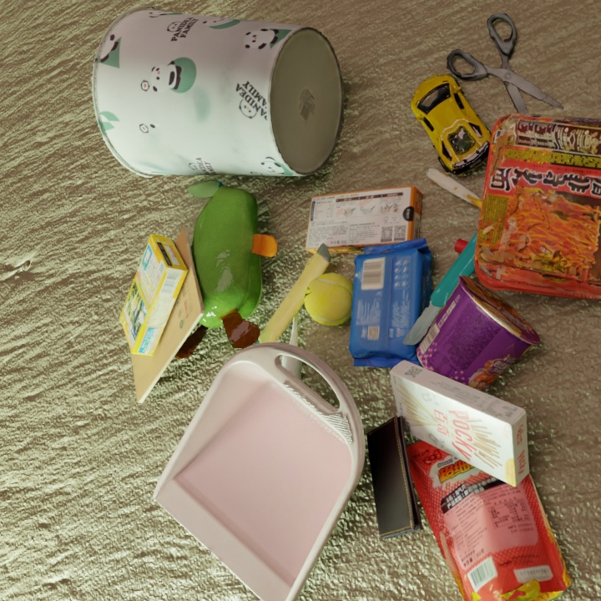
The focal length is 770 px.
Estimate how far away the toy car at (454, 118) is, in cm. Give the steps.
Edge pixels: (422, 82), (477, 165)
True size ≈ 12.3 cm
Size in the image = √((477 - 422)² + (165 - 82)²) = 100 px
Depth = focal length × true size / size in the image = 770 × 12.3 / 100 = 94.7 cm
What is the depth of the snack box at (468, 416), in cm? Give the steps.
Edge pixels: (391, 386), (528, 450)
True size ≈ 15.5 cm
Size in the image = √((528 - 391)² + (450 - 386)²) = 151 px
Depth = focal length × true size / size in the image = 770 × 15.5 / 151 = 79.0 cm
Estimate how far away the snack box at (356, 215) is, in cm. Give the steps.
Edge pixels: (307, 226), (421, 214)
True size ≈ 14.6 cm
Size in the image = √((421 - 307)² + (226 - 214)²) = 115 px
Depth = focal length × true size / size in the image = 770 × 14.6 / 115 = 97.8 cm
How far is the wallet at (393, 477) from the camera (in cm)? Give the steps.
Edge pixels: (381, 424), (401, 535)
True size ≈ 12.4 cm
Size in the image = √((401 - 381)² + (535 - 424)²) = 113 px
Depth = focal length × true size / size in the image = 770 × 12.4 / 113 = 84.5 cm
